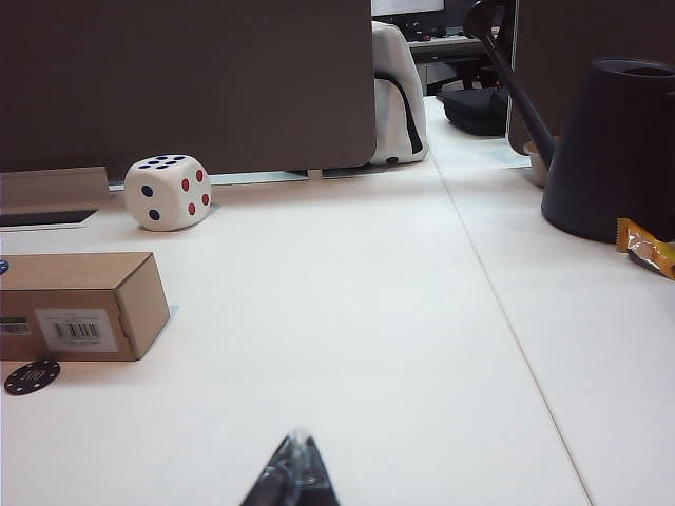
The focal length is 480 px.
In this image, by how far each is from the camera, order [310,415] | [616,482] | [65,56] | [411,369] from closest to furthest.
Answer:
[616,482], [310,415], [411,369], [65,56]

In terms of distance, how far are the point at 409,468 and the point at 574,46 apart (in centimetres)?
61.7

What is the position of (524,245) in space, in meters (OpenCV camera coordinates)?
(0.197, -0.007, 0.523)

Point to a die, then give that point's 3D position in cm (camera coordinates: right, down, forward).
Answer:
(167, 192), at (-22.0, -7.4, 59.9)

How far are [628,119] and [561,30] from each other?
9.74 inches

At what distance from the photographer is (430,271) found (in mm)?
484

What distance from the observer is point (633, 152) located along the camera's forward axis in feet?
1.56

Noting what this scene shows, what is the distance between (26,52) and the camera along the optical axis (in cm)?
70.2

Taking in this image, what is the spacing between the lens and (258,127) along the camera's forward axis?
2.429 ft

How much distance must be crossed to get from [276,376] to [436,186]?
0.45 meters

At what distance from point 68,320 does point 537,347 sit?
363 millimetres

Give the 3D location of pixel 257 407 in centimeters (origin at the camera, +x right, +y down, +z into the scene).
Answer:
(-5.9, 10.7, 33.1)

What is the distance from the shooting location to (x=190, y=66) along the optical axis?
2.303 ft

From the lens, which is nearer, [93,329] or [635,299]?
[93,329]

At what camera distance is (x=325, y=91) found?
0.71 metres

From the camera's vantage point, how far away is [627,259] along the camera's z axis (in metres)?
0.48

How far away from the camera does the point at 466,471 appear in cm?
27.5

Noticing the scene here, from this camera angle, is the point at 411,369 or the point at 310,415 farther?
the point at 411,369
